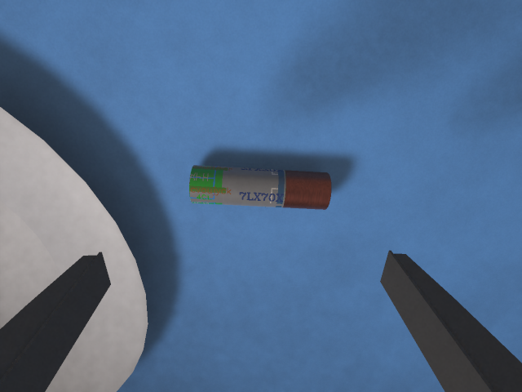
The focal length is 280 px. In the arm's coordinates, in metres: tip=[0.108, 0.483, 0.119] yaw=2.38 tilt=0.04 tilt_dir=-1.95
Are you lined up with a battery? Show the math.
Battery: pixel (259, 187)
Spot straight below the gripper: (250, 198)
Gap right in the picture ~ 0.005 m
Gap up in the picture ~ 0.005 m
Picture right, in the arm's axes = (cos(yaw), sin(yaw)) = (cos(2.38), sin(2.38)) = (-0.724, 0.690)
Picture up, in the arm's axes = (-sin(yaw), cos(yaw)) = (-0.690, -0.724)
Move = gap right * picture right + gap up * picture up = 0.005 * (-0.724, 0.690) + 0.005 * (-0.690, -0.724) = (-0.007, 0.000) m
New position = tip + move = (0.108, 0.483) + (-0.007, 0.000) = (0.101, 0.483) m
Distance to move = sqrt((-0.007)**2 + 0.000**2) = 0.007 m
Lined up (within 0.02 m)? 0.007 < 0.02, so yes
